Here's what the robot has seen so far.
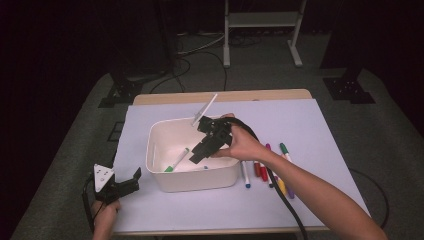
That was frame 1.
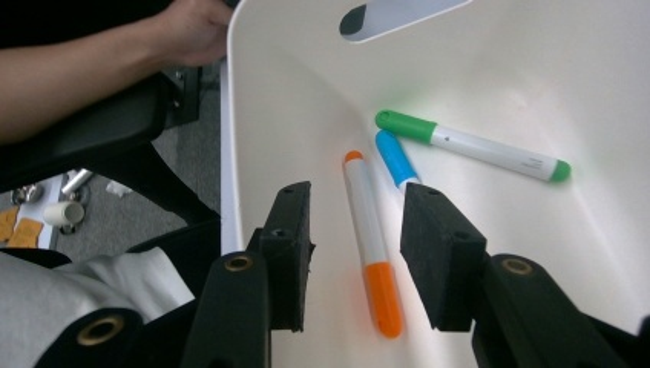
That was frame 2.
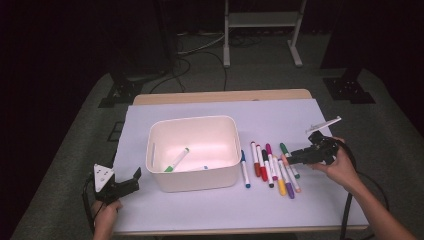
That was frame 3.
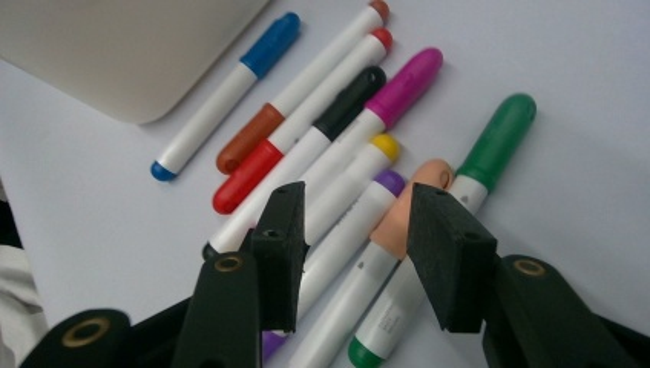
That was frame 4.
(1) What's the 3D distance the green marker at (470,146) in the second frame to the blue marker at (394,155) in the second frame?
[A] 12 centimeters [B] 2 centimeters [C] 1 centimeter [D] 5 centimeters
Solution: [D] 5 centimeters
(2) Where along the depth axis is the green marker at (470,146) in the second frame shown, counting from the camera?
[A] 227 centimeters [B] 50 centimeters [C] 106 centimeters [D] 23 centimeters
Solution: [D] 23 centimeters
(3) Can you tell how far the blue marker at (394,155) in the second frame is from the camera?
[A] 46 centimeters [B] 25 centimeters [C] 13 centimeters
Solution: [B] 25 centimeters
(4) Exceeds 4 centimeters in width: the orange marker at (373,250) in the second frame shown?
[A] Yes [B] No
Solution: [B] No
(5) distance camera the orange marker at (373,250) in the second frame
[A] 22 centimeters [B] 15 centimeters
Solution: [A] 22 centimeters
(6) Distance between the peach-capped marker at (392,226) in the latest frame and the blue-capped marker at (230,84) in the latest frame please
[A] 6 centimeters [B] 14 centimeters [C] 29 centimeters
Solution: [B] 14 centimeters
